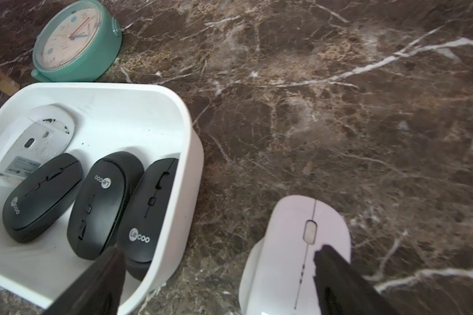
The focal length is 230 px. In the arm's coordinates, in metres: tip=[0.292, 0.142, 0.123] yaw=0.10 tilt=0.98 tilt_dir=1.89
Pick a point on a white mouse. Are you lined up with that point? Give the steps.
White mouse: at (277, 288)
Where the gripper would land if it went straight down: (254, 260)
Error right in the image ≈ 0.015 m
Error up in the image ≈ -0.015 m
Image right, in the arm's axes = (cos(yaw), sin(yaw)) = (cos(0.10), sin(0.10)) = (0.995, 0.100)
Image up, in the arm's axes = (-sin(yaw), cos(yaw)) = (-0.100, 0.995)
Move = error right × image right + error up × image up = 0.015 × (0.995, 0.100) + (-0.015) × (-0.100, 0.995) = (0.016, -0.013) m
Goal = tip + move = (0.292, 0.142) + (0.016, -0.013) = (0.308, 0.129) m
Distance to move = √(0.016² + (-0.013)²) = 0.021 m
Lined up (within 0.02 m)? 0.021 ≥ 0.02, so no
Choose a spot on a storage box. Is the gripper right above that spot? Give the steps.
Storage box: at (135, 118)
Where the gripper would land if it went straight down: (254, 260)
Error right in the image ≈ -0.123 m
Error up in the image ≈ 0.129 m
Image right, in the arm's axes = (cos(yaw), sin(yaw)) = (cos(0.10), sin(0.10)) = (0.995, 0.100)
Image up, in the arm's axes = (-sin(yaw), cos(yaw)) = (-0.100, 0.995)
Move = error right × image right + error up × image up = -0.123 × (0.995, 0.100) + 0.129 × (-0.100, 0.995) = (-0.135, 0.116) m
Goal = tip + move = (0.292, 0.142) + (-0.135, 0.116) = (0.157, 0.258) m
Distance to move = √((-0.135)² + 0.116²) = 0.178 m
Lined up (within 0.02 m)? 0.178 ≥ 0.02, so no
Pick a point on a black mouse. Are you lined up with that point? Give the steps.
Black mouse: at (114, 175)
Where the gripper would land if it went straight down: (254, 260)
Error right in the image ≈ -0.128 m
Error up in the image ≈ 0.066 m
Image right, in the arm's axes = (cos(yaw), sin(yaw)) = (cos(0.10), sin(0.10)) = (0.995, 0.100)
Image up, in the arm's axes = (-sin(yaw), cos(yaw)) = (-0.100, 0.995)
Move = error right × image right + error up × image up = -0.128 × (0.995, 0.100) + 0.066 × (-0.100, 0.995) = (-0.134, 0.053) m
Goal = tip + move = (0.292, 0.142) + (-0.134, 0.053) = (0.158, 0.195) m
Distance to move = √((-0.134)² + 0.053²) = 0.144 m
Lined up (within 0.02 m)? 0.144 ≥ 0.02, so no
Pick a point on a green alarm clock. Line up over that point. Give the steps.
Green alarm clock: at (79, 40)
Where the gripper would land if it went straight down: (254, 260)
Error right in the image ≈ -0.218 m
Error up in the image ≈ 0.247 m
Image right, in the arm's axes = (cos(yaw), sin(yaw)) = (cos(0.10), sin(0.10)) = (0.995, 0.100)
Image up, in the arm's axes = (-sin(yaw), cos(yaw)) = (-0.100, 0.995)
Move = error right × image right + error up × image up = -0.218 × (0.995, 0.100) + 0.247 × (-0.100, 0.995) = (-0.242, 0.224) m
Goal = tip + move = (0.292, 0.142) + (-0.242, 0.224) = (0.050, 0.366) m
Distance to move = √((-0.242)² + 0.224²) = 0.330 m
Lined up before moving (within 0.02 m)? 0.330 ≥ 0.02, so no
